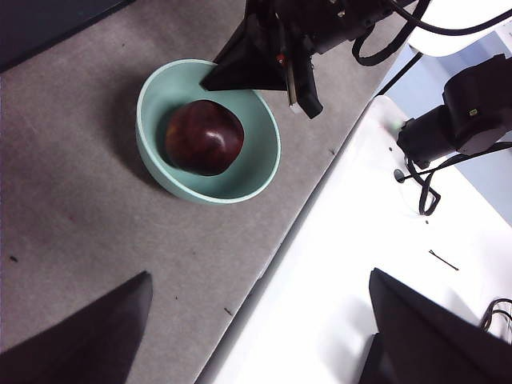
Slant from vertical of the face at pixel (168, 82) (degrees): 15 degrees
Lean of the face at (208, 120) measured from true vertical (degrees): 81 degrees
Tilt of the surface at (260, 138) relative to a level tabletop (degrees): 71 degrees
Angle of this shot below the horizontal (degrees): 55 degrees
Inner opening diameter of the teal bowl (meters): 0.111 m
